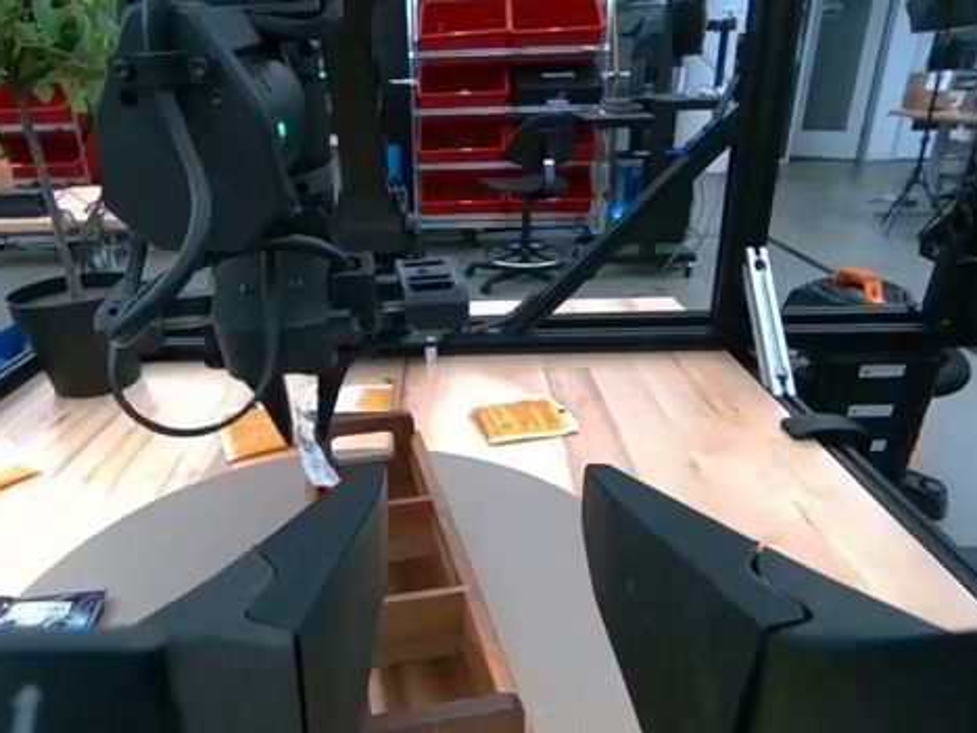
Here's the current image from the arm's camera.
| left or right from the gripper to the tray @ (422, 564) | left |
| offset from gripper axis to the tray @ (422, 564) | left by 0.01 m; down by 0.18 m |
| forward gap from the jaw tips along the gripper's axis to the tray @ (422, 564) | 0.23 m |
